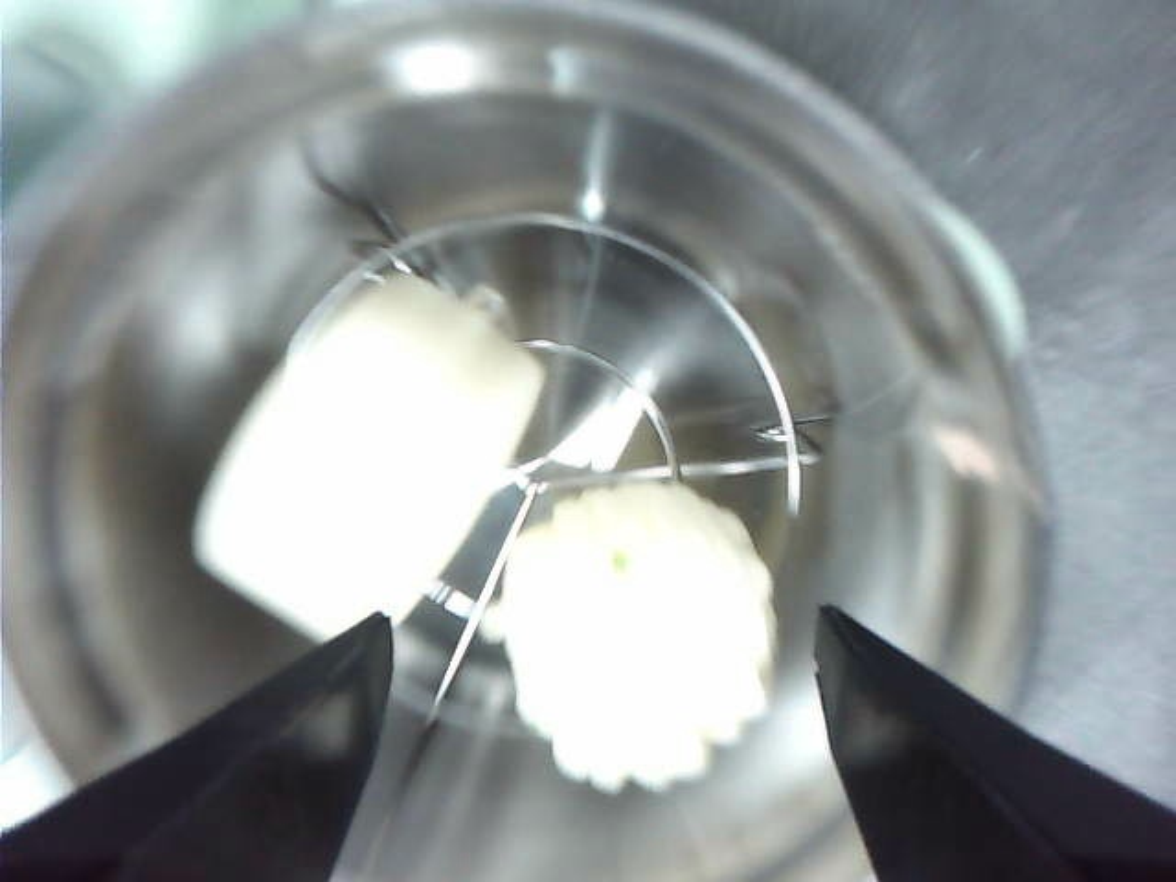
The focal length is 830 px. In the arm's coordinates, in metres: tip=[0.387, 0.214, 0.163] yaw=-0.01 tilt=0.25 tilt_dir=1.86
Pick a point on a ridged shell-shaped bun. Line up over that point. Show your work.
Ridged shell-shaped bun: at (638, 629)
Going straight down, the gripper lands at: (616, 595)
Offset right in the picture ≈ 0.004 m
Offset up in the picture ≈ -0.005 m
Picture right, in the arm's axes = (cos(yaw), sin(yaw)) = (cos(-0.01), sin(-0.01)) = (1.000, -0.010)
Picture up, in the arm's axes = (-sin(yaw), cos(yaw)) = (0.010, 1.000)
Move = offset right * picture right + offset up * picture up = 0.004 * (1.000, -0.010) + (-0.005) * (0.010, 1.000) = (0.004, -0.005) m
New position = tip + move = (0.387, 0.214) + (0.004, -0.005) = (0.391, 0.209) m
Distance to move = sqrt(0.004^2 + (-0.005)^2) = 0.006 m
Lined up before moving (within 0.02 m)? 0.006 < 0.02, so yes
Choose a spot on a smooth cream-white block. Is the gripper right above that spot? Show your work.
Smooth cream-white block: at (368, 451)
Going straight down, the gripper lands at: (616, 595)
Offset right in the picture ≈ -0.038 m
Offset up in the picture ≈ 0.027 m
Picture right, in the arm's axes = (cos(yaw), sin(yaw)) = (cos(-0.01), sin(-0.01)) = (1.000, -0.010)
Picture up, in the arm's axes = (-sin(yaw), cos(yaw)) = (0.010, 1.000)
Move = offset right * picture right + offset up * picture up = -0.038 * (1.000, -0.010) + 0.027 * (0.010, 1.000) = (-0.038, 0.027) m
New position = tip + move = (0.387, 0.214) + (-0.038, 0.027) = (0.349, 0.241) m
Distance to move = sqrt((-0.038)^2 + 0.027^2) = 0.047 m
Lined up (within 0.02 m)? 0.047 >= 0.02, so no
